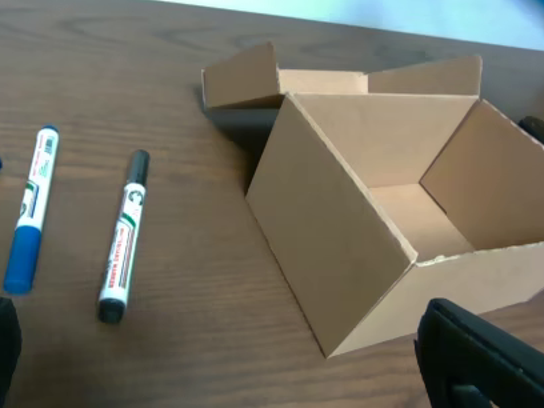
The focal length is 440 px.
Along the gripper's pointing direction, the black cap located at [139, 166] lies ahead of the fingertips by 8.7 inches.
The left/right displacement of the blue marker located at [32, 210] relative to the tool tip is 4.5 inches to the left.
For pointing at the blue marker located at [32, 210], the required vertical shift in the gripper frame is down.
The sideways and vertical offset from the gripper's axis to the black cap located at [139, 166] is 2.2 inches to the left and 2.7 inches down.
